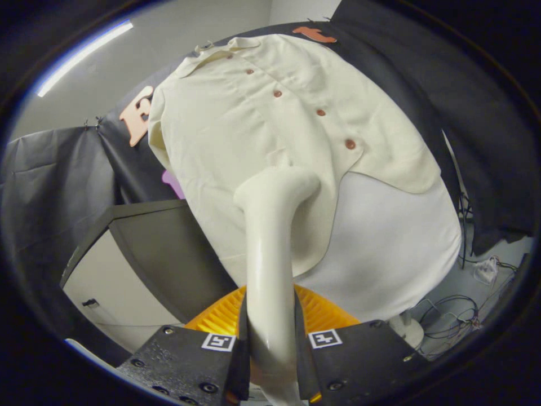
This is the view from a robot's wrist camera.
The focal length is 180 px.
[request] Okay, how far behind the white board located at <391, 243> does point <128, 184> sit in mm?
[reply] 448
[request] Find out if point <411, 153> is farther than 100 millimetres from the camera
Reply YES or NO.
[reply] YES
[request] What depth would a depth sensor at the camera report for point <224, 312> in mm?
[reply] 93
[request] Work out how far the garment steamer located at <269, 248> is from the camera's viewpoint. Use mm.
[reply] 127
